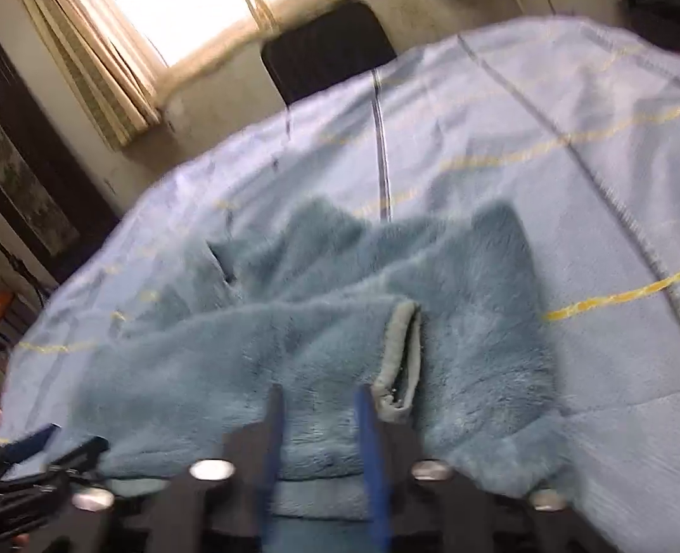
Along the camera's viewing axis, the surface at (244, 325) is 20.7 cm out.
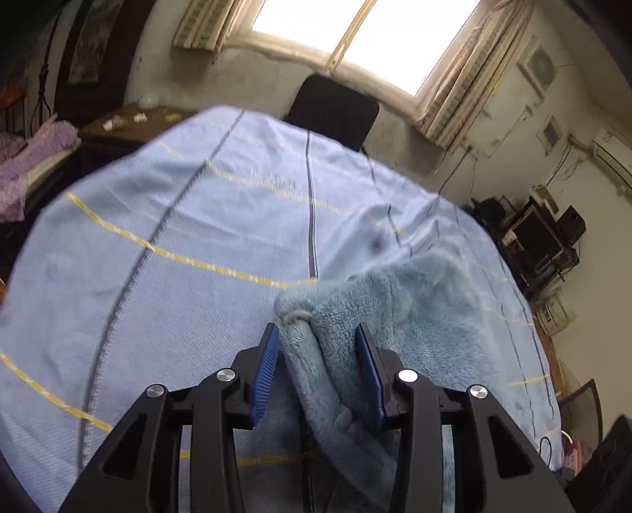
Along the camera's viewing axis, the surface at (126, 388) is 11.1 cm out.
